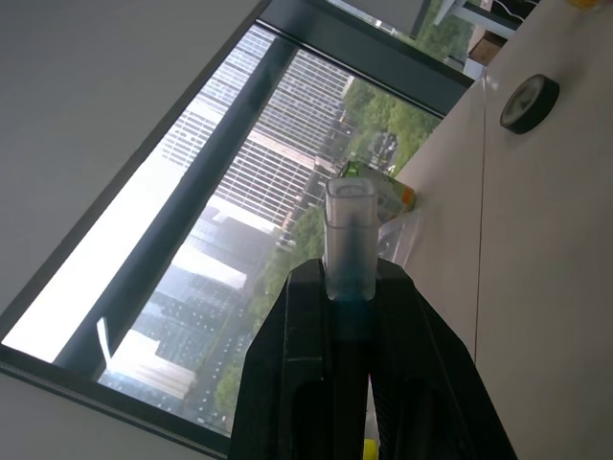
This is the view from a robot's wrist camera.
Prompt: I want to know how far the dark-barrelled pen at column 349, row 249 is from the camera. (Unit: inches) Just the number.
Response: 2.9

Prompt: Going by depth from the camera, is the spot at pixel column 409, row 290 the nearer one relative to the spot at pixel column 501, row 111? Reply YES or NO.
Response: YES

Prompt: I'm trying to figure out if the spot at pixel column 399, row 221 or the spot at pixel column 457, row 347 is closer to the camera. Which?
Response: spot at pixel column 457, row 347

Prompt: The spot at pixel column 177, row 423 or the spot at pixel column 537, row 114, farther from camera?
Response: spot at pixel column 177, row 423

